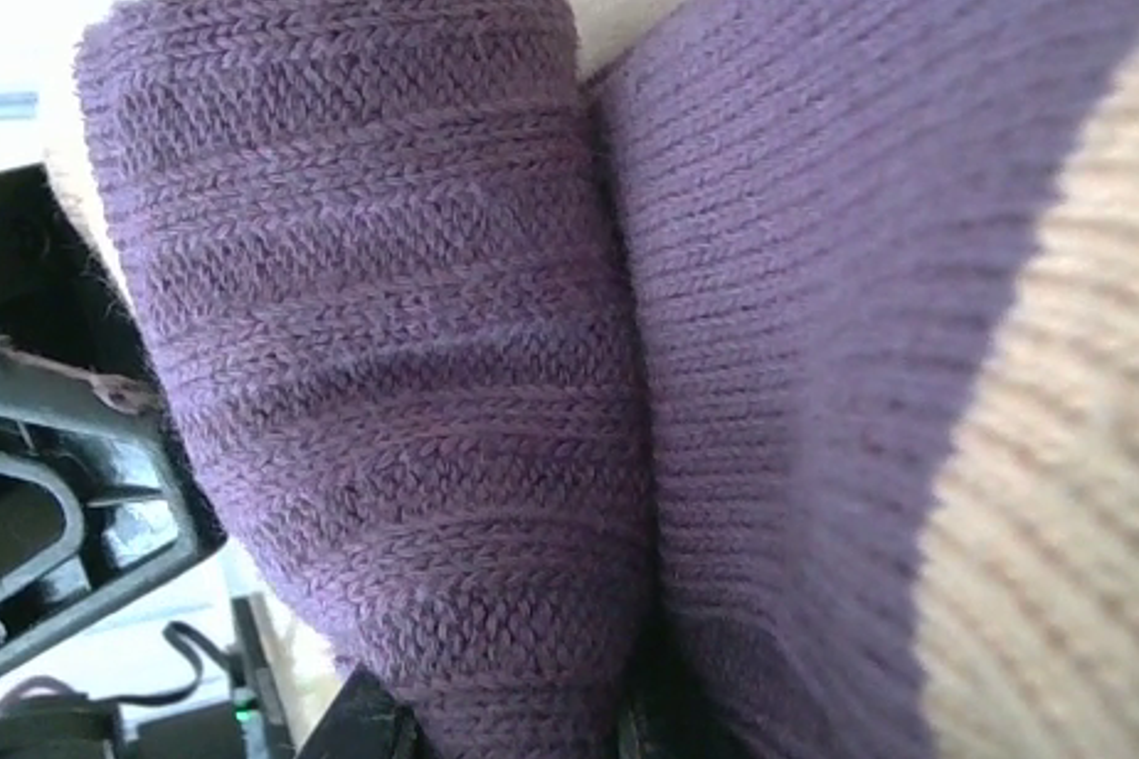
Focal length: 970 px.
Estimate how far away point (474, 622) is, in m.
0.080
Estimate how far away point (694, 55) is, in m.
0.077
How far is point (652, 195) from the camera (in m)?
0.084
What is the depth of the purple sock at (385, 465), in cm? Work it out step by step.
Real size ≈ 3.9 cm
Edge pixels: (213, 500), (643, 413)
Size in the image = √((643 − 213)² + (500 − 413)²) = 439 px
Depth = focal length × real size ÷ size in the image = 970 × 3.9 ÷ 439 = 8.6 cm
